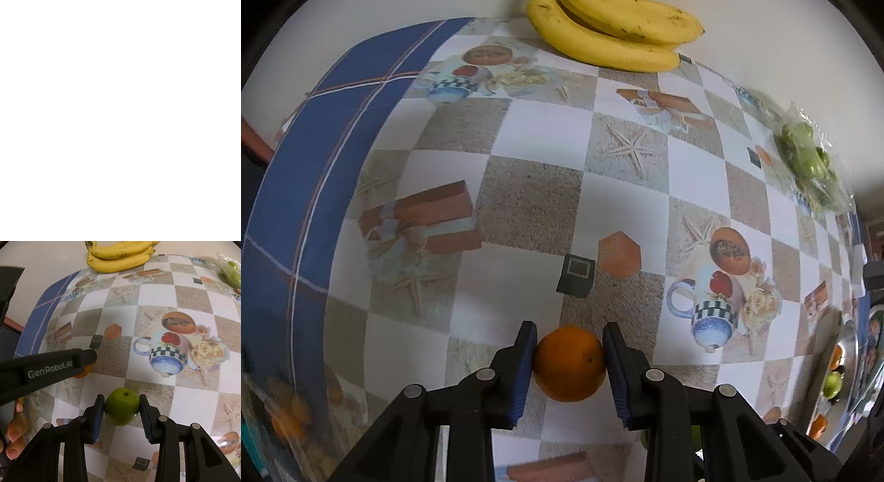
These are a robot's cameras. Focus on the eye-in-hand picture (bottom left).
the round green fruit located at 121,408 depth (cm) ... 9.5
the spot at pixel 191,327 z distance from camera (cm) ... 13.9
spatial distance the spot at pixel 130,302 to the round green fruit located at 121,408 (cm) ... 17.2
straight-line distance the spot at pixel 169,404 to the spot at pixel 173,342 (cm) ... 8.2
